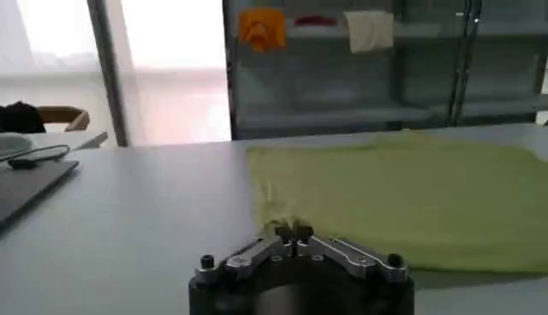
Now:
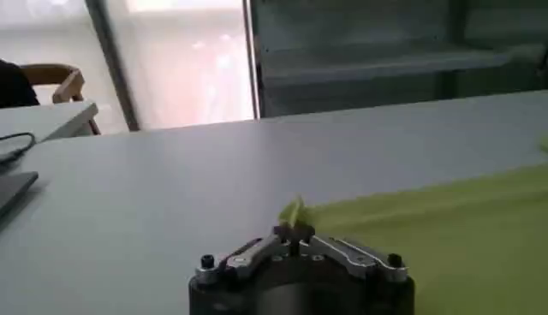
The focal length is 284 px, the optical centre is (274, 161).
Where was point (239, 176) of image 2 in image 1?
[199, 166]
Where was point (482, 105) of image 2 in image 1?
[366, 137]
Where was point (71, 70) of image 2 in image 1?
[80, 112]
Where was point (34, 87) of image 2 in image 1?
[46, 125]
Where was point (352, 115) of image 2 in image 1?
[281, 140]
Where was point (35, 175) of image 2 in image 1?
[76, 162]
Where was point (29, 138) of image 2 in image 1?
[65, 148]
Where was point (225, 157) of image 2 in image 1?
[194, 158]
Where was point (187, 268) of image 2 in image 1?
[164, 195]
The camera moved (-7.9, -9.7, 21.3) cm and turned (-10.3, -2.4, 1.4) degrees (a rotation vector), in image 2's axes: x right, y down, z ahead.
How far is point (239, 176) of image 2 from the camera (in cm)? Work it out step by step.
Match in image 1: (199, 166)
Lens distortion: small
Corrected for the turn = (199, 166) rotated by (10.3, 2.4, -1.4) degrees = (210, 116)
Shift in y = 116 − 176 = -60 px
Pixels from centre = 116 − 161 = -45 px
Depth = (focal length × move down − pixels from centre × move ahead) / shift = (284 × (-9.7) − (-45) × 21.3) / (-60) = (-2754.8 − (-958.5)) / (-60) = -1796.3 / (-60) = 29.9 cm
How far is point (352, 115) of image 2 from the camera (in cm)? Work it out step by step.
Match in image 1: (281, 140)
Lens distortion: small
Corrected for the turn = (281, 140) rotated by (10.3, 2.4, -1.4) degrees = (292, 87)
Shift in x = 292 − 352 = -60 px
Pixels from centre = 292 − 274 = 18 px
Depth = (focal length × move right − pixels from centre × move ahead) / shift = (284 × (-7.9) − 18 × 21.3) / (-60) = (-2243.6 − 383.4) / (-60) = -2627 / (-60) = 43.8 cm
